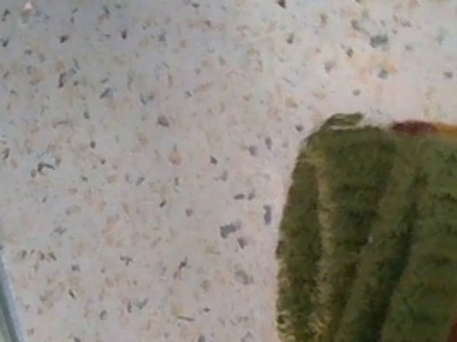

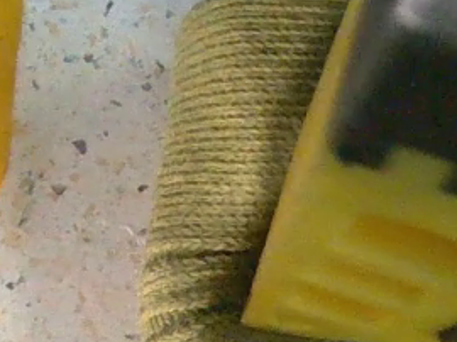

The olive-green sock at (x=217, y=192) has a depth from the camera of 10 cm.
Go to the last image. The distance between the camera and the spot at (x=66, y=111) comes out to 13 cm.
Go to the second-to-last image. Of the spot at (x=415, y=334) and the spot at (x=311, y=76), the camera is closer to the spot at (x=415, y=334).
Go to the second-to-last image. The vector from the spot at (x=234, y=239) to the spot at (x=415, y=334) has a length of 7 cm.
